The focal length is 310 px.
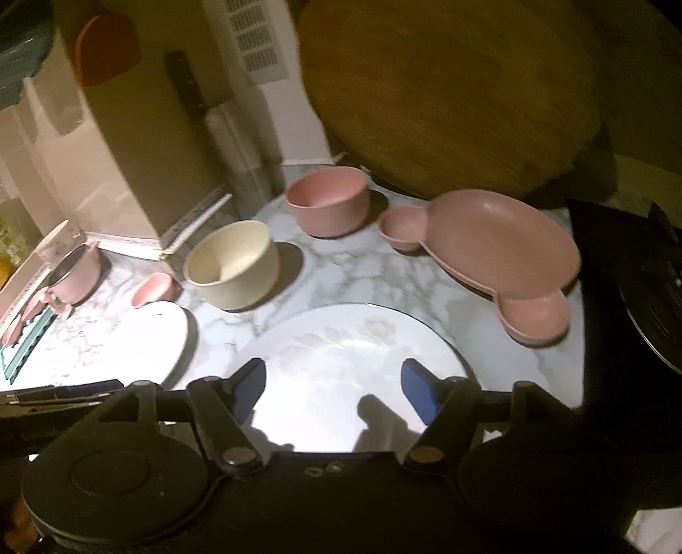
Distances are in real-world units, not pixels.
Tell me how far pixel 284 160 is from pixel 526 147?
383 millimetres

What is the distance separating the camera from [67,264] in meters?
0.50

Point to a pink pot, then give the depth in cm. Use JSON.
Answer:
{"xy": [77, 269], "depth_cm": 45.6}

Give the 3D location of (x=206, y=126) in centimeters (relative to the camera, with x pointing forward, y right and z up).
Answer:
(39.4, -18.6, 23.9)

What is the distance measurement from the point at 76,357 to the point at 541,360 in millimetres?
623

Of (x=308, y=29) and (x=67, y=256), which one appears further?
(x=67, y=256)

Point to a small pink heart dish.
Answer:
[156,288]

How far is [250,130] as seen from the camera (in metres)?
0.48

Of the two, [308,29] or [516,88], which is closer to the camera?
[516,88]

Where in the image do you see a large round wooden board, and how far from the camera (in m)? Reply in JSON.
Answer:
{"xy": [448, 85], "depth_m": 0.289}

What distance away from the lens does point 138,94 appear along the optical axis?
0.30 meters

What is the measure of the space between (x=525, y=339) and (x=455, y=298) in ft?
0.30

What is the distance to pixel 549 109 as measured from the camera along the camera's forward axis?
247 millimetres

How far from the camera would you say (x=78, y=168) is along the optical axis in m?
0.35

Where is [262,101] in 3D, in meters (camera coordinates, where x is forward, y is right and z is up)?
(0.434, -0.114, 0.299)

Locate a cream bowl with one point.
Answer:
(232,264)

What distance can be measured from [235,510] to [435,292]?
0.995 ft

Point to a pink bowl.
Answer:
[326,200]

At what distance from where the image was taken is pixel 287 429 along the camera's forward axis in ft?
0.78

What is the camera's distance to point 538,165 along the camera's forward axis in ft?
1.00

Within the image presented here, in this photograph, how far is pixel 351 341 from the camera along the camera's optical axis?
0.28 m

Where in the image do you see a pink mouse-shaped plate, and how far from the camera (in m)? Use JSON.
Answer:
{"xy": [490, 252], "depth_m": 0.337}

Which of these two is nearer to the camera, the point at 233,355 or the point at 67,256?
the point at 233,355
